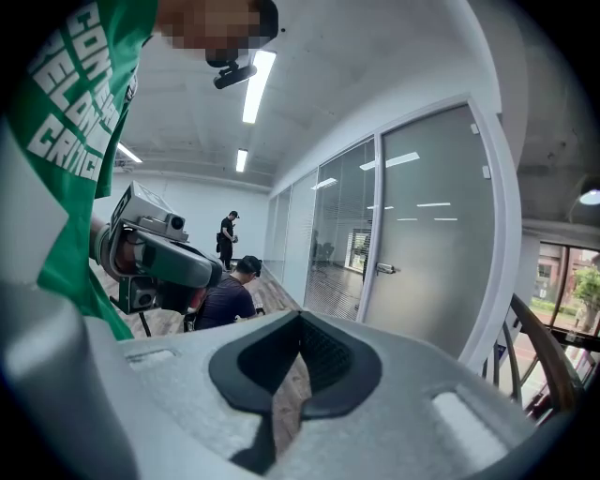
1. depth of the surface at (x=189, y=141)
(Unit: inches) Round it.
123
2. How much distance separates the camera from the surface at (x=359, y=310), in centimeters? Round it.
129
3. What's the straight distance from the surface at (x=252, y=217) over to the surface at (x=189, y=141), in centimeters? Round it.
325
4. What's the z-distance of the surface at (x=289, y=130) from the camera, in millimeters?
2908
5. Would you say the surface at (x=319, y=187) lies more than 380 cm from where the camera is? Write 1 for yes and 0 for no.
0
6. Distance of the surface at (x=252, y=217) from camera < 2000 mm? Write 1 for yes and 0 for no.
0
